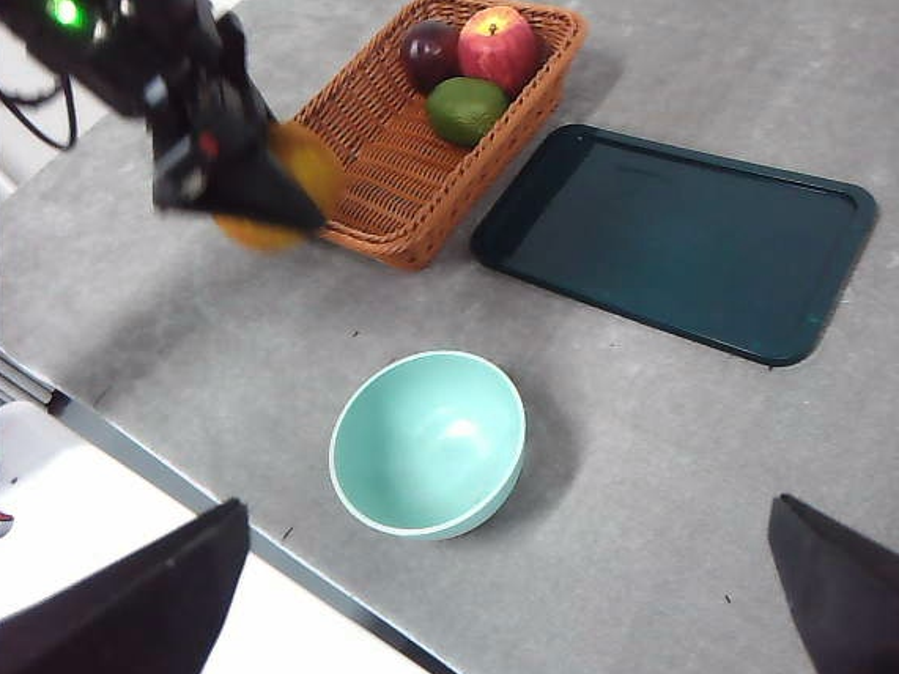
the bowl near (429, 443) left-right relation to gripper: left
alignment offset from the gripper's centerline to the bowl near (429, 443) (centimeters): left 5.3; down 15.5
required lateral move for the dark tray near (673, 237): right
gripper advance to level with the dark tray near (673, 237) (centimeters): 41.7
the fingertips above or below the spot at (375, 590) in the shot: above
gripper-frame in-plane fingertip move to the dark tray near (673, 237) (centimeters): right 12.2; down 4.1
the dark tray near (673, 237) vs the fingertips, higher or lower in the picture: higher
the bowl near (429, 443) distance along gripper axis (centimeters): 31.0
